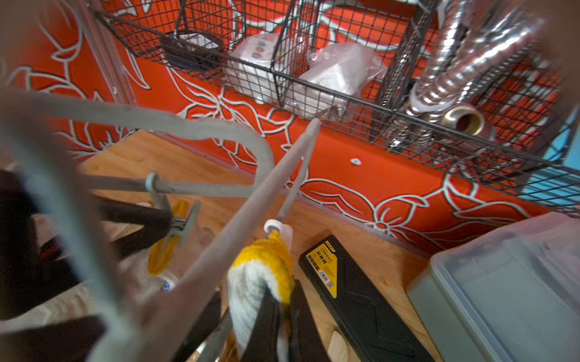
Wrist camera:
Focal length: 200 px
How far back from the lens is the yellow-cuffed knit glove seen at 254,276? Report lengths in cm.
The yellow-cuffed knit glove seen at 254,276 sits about 8.7 cm away.

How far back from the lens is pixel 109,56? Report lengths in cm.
Pixel 109,56 sits about 50.6 cm away.

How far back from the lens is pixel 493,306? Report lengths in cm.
Pixel 493,306 sits about 25.8 cm away.

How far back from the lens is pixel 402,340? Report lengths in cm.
Pixel 402,340 sits about 31.2 cm away.

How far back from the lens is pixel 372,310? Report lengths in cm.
Pixel 372,310 sits about 33.4 cm away.

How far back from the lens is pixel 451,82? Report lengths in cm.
Pixel 451,82 sits about 12.8 cm away.

